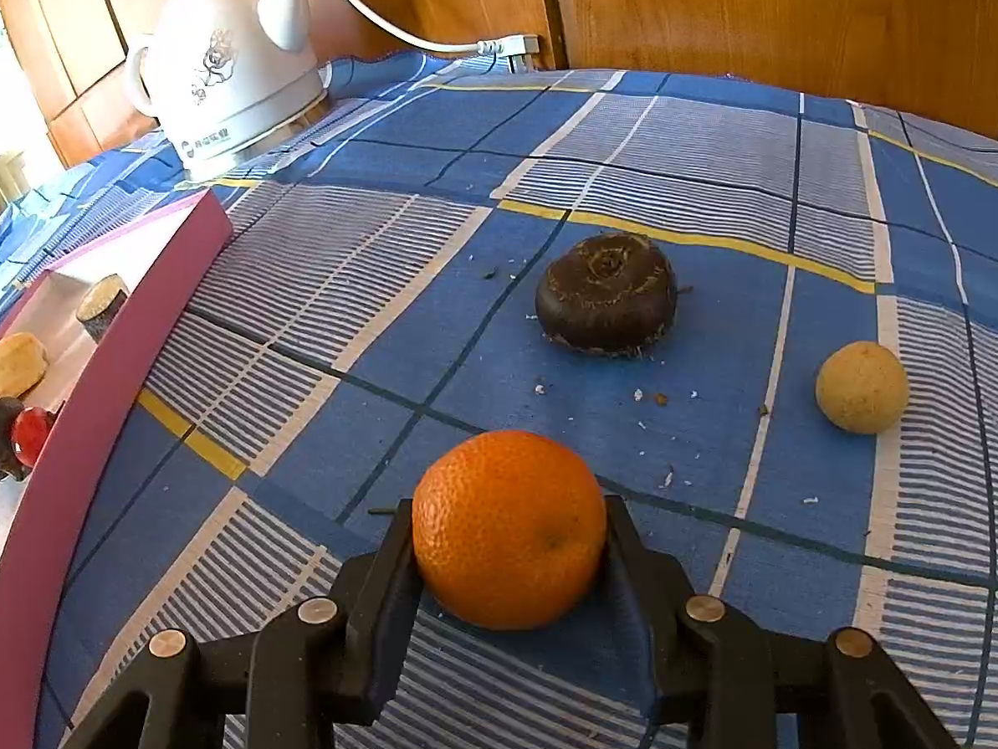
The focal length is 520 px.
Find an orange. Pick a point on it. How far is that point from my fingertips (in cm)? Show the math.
Where the fingertips would meet: pixel (512, 517), depth: about 12.9 cm
Orange: pixel (508, 510), depth: about 9.2 cm
Ahead = object depth - fingertip depth = 9.2 - 12.9 = -3.7 cm
Right of the fingertips: about -0.1 cm
Down from the fingertips: about -1.2 cm
Distance = sqrt(ahead^2 + right^2 + down^2) = sqrt((-3.7)^2 + (-0.1)^2 + (-1.2)^2) = 3.9 cm
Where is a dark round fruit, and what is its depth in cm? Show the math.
Position in the image: (610, 294)
Edge pixels: (536, 293), (677, 293)
Apparent span = 677 - 536 = 141 px
Actual span: about 4.2 cm
Depth = focal length * actual span / apparent span = 520 * 4.2 / 141 = 15.5 cm
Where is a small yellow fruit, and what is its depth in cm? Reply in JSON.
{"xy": [861, 382], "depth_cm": 11.4}
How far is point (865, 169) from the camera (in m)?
0.205
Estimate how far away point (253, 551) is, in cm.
12.6
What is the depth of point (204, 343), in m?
0.192
